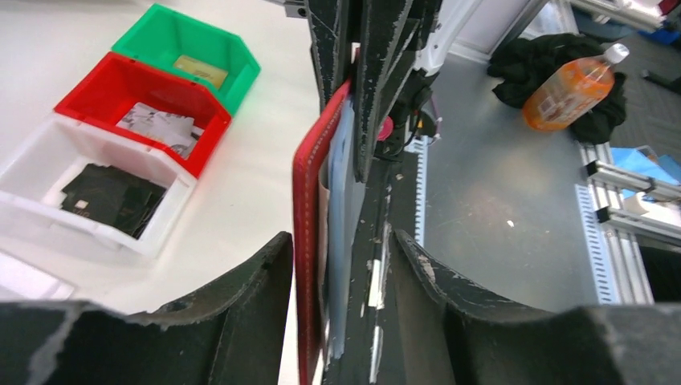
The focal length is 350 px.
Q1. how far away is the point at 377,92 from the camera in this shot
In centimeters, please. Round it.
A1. The camera is separated from the point at 377,92 by 14 centimeters.

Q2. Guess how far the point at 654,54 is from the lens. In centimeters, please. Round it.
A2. The range from the camera to the point at 654,54 is 303 centimeters.

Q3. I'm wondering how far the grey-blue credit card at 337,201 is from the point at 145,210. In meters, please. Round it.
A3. The direct distance between the point at 145,210 and the grey-blue credit card at 337,201 works out to 0.43 meters.

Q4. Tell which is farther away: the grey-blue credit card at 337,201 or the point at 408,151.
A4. Looking at the grey-blue credit card at 337,201 and the point at 408,151, the one further back is the point at 408,151.

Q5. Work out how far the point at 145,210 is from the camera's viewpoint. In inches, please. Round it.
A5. Along the camera's viewing axis, the point at 145,210 is 18 inches out.

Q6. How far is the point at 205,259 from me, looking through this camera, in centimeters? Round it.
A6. The distance between the lens and the point at 205,259 is 47 centimeters.

